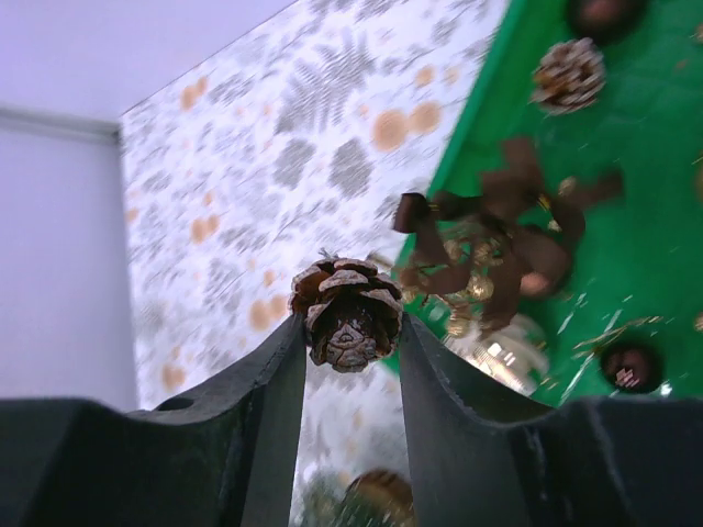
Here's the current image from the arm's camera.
If the gold glitter ball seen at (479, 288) and the pine cone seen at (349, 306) swapped places, which way would the gold glitter ball have to move across the image, right or left?
A: left B: right
Answer:
A
Rotate the picture 270 degrees clockwise. Does the pine cone end up above or below the gold glitter ball?
A: above B: below
Answer:
B
